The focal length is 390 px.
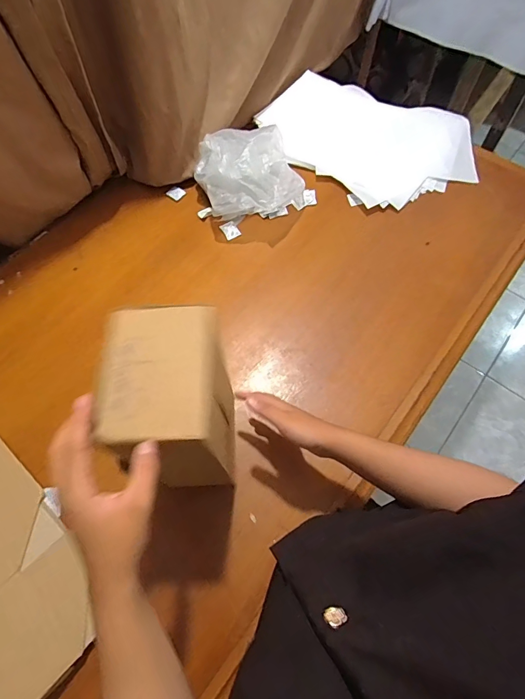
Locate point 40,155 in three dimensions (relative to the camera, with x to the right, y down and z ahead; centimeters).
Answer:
(-36.7, -32.2, 65.0)

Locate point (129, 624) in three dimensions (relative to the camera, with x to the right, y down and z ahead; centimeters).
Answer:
(-9.9, 20.5, 29.3)

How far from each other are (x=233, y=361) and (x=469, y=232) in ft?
1.71

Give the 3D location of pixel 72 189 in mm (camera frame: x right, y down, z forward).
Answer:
(-358, -301, 741)

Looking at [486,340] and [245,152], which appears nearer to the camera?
[245,152]

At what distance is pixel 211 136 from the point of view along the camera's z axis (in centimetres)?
73.2

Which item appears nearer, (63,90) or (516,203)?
(63,90)

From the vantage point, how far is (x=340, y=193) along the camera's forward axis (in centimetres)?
78.6

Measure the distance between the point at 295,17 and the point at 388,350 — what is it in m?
0.73

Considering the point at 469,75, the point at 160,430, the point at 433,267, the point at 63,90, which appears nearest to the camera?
the point at 160,430

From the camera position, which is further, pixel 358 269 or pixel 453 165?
pixel 453 165

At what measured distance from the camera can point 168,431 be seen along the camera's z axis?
34.1 centimetres

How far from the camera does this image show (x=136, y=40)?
1.902ft

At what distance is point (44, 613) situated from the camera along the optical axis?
50.3cm

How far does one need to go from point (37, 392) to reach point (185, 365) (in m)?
0.42

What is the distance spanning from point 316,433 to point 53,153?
63.4 centimetres

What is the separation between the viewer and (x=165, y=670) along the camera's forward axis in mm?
311

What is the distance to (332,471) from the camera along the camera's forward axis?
1.903ft

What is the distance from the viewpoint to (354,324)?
2.257ft

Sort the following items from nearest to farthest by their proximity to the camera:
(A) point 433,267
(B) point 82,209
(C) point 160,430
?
(C) point 160,430
(A) point 433,267
(B) point 82,209

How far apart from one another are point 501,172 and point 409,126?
218mm

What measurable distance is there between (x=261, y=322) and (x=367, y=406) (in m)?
0.23

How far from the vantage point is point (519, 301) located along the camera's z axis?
150.0cm
